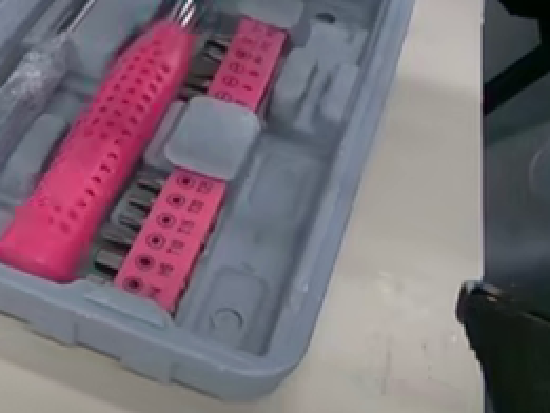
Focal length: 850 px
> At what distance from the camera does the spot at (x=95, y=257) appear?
The spot at (x=95, y=257) is at a depth of 0.211 m.
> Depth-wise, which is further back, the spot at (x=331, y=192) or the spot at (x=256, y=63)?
Of the spot at (x=331, y=192) and the spot at (x=256, y=63), the more distant from the viewpoint is the spot at (x=256, y=63).
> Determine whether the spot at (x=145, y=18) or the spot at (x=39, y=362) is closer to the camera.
Between the spot at (x=145, y=18) and the spot at (x=39, y=362), the one that comes first in depth is the spot at (x=39, y=362).
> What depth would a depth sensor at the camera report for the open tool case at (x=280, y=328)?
From where the picture was taken, the open tool case at (x=280, y=328) is about 0.198 m away.
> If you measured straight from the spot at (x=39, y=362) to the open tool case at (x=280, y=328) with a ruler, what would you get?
From the spot at (x=39, y=362) to the open tool case at (x=280, y=328) it is 0.059 m.
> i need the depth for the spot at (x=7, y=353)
Seen from the camera, the spot at (x=7, y=353) lies at a depth of 0.197 m.
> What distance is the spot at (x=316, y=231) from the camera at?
The distance from the camera to the spot at (x=316, y=231) is 0.222 m.
